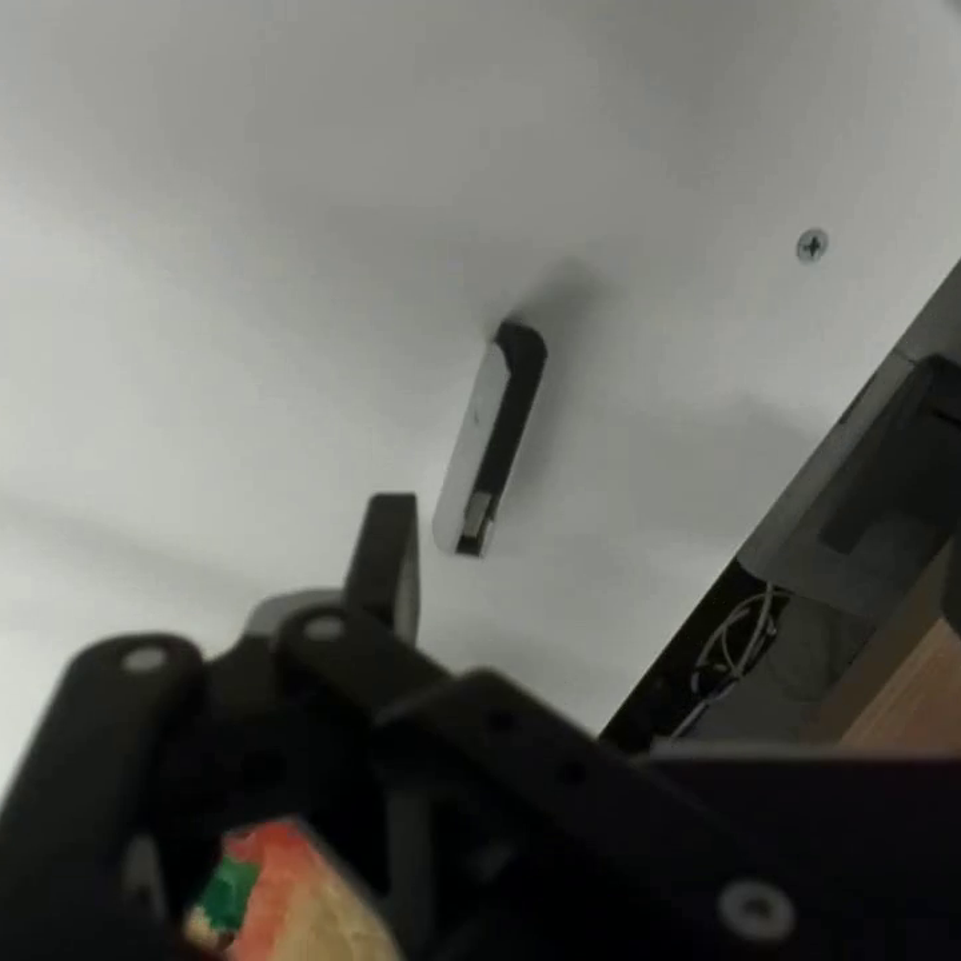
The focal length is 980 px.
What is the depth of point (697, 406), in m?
0.239
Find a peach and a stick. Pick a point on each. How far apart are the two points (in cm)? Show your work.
Peach: at (299, 900), depth ≈ 22.0 cm
Stick: at (491, 431), depth ≈ 20.8 cm
Offset in the image plane ≈ 11.3 cm
Depth offset = 22.0 − 20.8 = 1.2 cm
Total distance = √(offset in the image plane² + depth offset²) = √(11.3² + 1.2²) = 11.4 cm
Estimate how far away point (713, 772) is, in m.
0.088
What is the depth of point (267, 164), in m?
0.187
